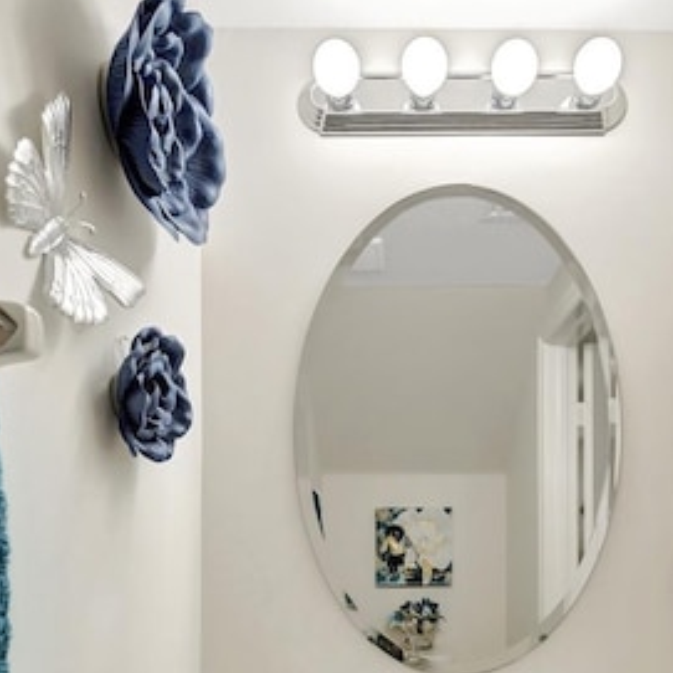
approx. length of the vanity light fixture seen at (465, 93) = 0.5 meters.
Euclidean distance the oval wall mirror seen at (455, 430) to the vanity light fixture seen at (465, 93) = 0.6 meters.
